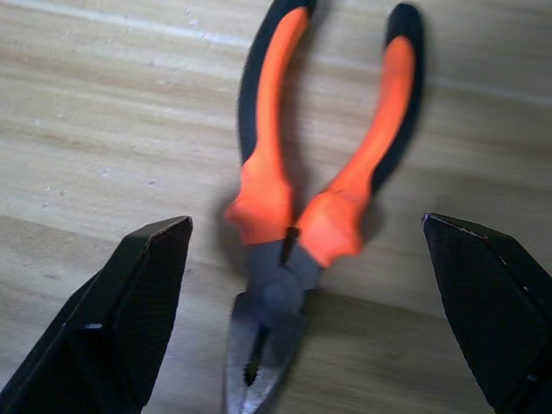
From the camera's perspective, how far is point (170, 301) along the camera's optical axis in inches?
3.31

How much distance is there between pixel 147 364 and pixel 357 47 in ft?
0.394

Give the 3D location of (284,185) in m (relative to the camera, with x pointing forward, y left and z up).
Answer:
(0.106, -0.004, 0.007)

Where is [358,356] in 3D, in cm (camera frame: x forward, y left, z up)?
(11.0, -2.8, -4.9)

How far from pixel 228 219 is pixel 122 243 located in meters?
0.038

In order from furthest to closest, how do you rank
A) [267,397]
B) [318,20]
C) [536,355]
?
[318,20] → [267,397] → [536,355]

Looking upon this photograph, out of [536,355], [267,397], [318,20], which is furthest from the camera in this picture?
[318,20]

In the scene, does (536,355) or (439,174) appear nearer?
(536,355)

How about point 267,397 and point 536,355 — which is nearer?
point 536,355

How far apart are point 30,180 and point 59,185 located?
1.1 cm

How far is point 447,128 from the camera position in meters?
0.117

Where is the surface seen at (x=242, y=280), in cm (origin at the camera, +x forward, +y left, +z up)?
(11.5, 0.9, -2.5)

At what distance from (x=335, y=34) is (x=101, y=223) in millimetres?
108

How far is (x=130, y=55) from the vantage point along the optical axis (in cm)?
12.7

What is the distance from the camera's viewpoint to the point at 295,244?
0.341 feet

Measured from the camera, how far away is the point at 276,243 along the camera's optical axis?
0.341 feet

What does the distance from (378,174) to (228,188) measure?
0.164 ft

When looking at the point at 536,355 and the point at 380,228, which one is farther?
the point at 380,228

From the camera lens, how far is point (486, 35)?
0.123 meters

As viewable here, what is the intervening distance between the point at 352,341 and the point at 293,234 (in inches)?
1.63

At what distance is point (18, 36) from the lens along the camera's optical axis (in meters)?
0.129

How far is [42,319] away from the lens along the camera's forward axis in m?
0.115

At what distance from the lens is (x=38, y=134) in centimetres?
12.3
